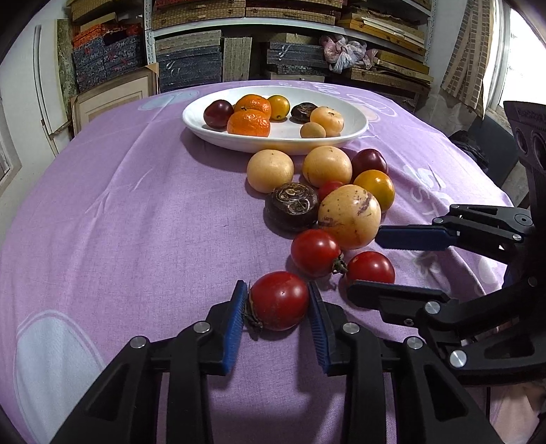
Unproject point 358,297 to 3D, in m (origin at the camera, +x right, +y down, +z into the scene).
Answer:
(0.045, 0.040, 0.105)

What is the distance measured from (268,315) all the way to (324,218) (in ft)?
0.243

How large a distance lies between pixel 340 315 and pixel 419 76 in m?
1.776

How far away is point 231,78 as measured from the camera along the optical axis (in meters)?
1.118

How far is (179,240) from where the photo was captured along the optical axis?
0.508 feet

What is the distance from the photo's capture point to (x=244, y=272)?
140mm

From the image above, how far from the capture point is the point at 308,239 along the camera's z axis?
126 millimetres

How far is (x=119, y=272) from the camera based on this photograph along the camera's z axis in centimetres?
13.2

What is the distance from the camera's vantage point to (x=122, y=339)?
0.325ft

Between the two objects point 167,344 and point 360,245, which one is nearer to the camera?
point 167,344

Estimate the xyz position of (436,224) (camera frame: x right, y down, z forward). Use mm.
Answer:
(111, 0, 116)

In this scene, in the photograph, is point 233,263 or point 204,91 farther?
point 204,91

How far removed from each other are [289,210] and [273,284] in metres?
0.062

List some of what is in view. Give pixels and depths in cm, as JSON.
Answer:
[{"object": "tomato", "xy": [279, 300], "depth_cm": 9.6}, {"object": "counter", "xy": [135, 221], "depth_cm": 16.6}]

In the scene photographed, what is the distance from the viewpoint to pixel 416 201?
201 millimetres

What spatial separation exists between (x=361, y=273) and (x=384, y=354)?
58mm

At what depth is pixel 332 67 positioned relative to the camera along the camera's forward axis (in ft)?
3.451
